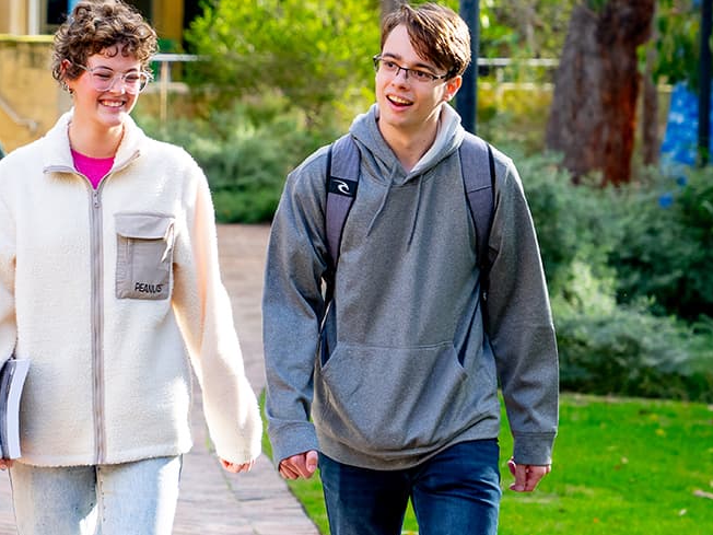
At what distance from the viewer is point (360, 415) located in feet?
16.0

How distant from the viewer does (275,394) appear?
194 inches

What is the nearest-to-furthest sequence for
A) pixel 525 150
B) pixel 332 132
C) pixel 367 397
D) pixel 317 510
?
pixel 367 397 → pixel 317 510 → pixel 525 150 → pixel 332 132

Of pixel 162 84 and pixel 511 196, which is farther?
pixel 162 84

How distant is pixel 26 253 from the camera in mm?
4956

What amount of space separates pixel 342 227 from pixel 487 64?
23.9 meters

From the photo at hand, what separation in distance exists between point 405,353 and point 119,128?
33.5 inches

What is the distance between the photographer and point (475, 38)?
48.7ft

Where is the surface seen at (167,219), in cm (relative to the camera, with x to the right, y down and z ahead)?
(-44, -11, 500)

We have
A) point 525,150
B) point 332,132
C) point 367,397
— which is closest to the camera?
point 367,397

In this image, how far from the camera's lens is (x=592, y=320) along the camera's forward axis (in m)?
14.3

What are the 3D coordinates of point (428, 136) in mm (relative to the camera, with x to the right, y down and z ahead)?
(163, -301, 4996)

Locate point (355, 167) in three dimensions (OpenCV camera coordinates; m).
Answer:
(0.00, -0.23, 4.98)

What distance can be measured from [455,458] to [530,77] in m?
25.5

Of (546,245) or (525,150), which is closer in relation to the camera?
(546,245)

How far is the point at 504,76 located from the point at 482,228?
2524 cm

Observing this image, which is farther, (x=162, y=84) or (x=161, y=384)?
(x=162, y=84)

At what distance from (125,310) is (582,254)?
11.1 metres

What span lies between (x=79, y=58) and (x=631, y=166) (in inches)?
669

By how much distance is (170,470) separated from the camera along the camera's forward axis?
504 cm

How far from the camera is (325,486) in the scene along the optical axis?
198 inches

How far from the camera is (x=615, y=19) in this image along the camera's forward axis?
2081cm

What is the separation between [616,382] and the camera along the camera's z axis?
1420cm
